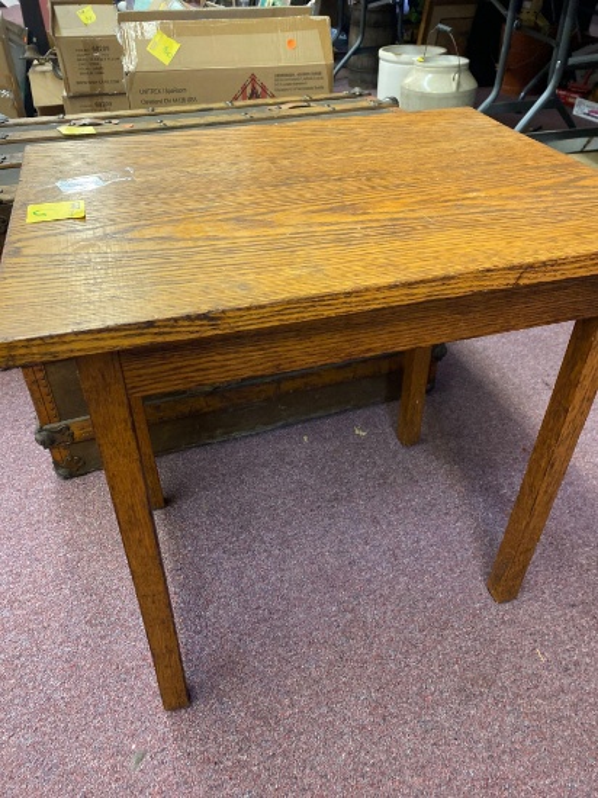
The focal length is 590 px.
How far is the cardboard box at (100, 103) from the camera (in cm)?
206.6
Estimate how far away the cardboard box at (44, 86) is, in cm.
240.0
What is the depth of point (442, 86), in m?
2.508
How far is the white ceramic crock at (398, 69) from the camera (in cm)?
280.7
